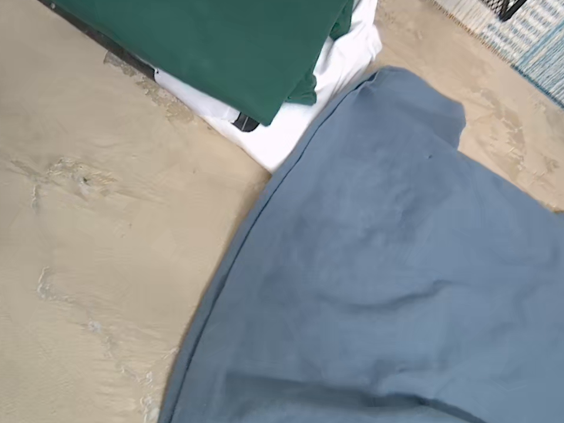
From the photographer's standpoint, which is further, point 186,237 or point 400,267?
point 400,267

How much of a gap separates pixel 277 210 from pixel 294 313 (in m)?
0.07

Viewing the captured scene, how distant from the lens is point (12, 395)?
20.5cm

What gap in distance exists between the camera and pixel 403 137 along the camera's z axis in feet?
1.15

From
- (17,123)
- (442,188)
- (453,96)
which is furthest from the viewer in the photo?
(453,96)

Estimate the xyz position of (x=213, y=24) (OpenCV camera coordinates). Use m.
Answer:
(-0.046, -0.122, 0.288)

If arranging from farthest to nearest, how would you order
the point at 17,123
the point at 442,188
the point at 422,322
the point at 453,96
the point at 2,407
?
the point at 453,96
the point at 442,188
the point at 422,322
the point at 17,123
the point at 2,407

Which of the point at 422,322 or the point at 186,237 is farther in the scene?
the point at 422,322

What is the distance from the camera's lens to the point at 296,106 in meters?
0.32

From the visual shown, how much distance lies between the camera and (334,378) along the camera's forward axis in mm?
257

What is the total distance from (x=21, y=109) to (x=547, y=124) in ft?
1.84

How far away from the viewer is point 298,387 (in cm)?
24.9

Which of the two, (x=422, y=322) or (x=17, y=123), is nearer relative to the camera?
(x=17, y=123)

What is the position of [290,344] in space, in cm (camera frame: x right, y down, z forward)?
(0.6, 8.3, 25.9)

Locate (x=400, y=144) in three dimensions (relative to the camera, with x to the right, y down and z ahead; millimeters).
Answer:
(108, -56, 349)

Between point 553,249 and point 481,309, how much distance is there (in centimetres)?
13.4

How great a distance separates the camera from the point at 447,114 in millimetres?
408

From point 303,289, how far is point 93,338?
131 millimetres

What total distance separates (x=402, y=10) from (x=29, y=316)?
0.46 metres

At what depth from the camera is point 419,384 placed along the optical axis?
27.4 centimetres

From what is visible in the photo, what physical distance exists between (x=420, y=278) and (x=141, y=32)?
26.4 centimetres

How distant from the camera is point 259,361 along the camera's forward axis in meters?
0.25

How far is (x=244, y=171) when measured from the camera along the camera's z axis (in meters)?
0.30
